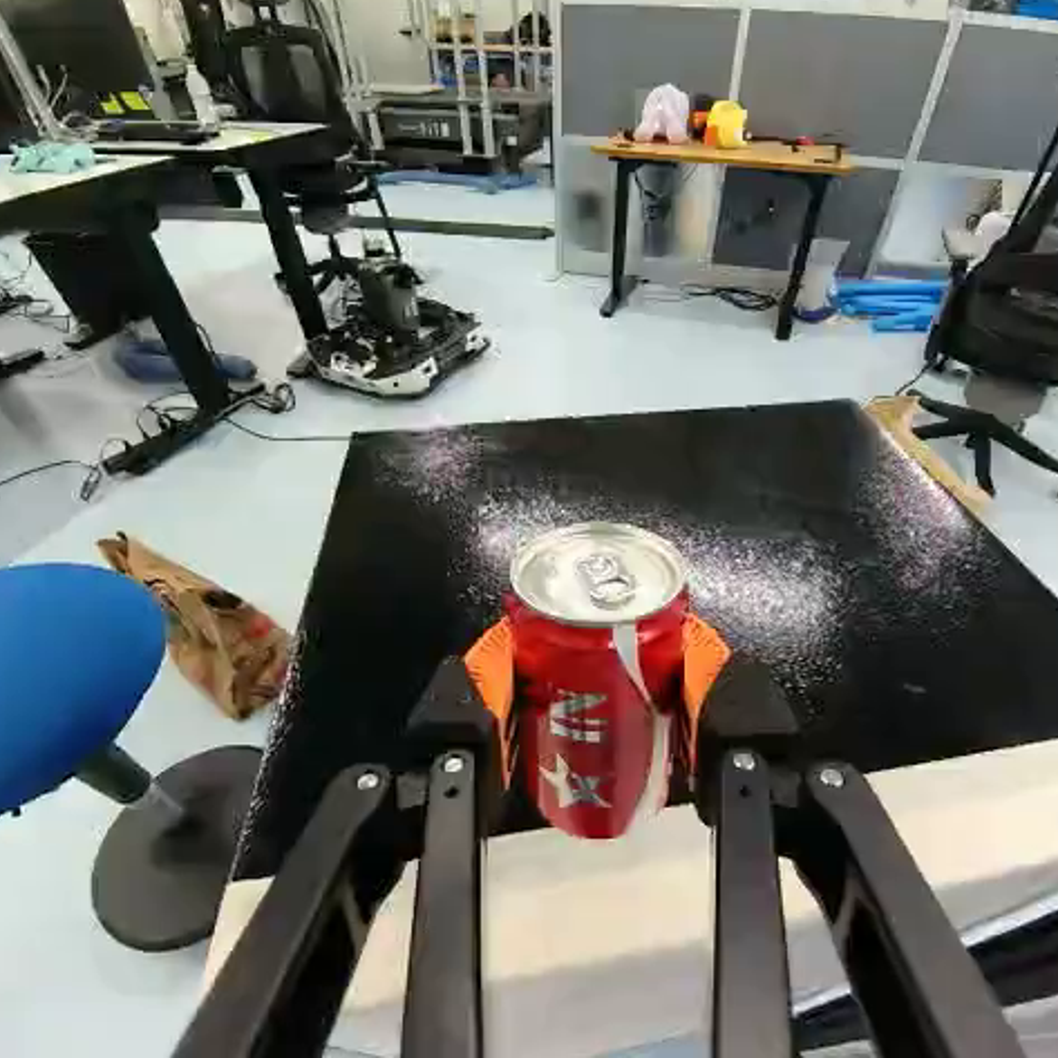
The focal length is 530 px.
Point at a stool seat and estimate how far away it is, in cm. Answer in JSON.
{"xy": [14, 672], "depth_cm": 50.4}
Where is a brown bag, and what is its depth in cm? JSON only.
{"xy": [227, 645], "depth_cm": 97.8}
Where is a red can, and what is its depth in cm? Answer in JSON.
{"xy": [600, 587], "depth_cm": 16.5}
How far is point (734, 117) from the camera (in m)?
2.168
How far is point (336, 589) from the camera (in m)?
0.331
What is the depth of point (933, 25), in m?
2.112
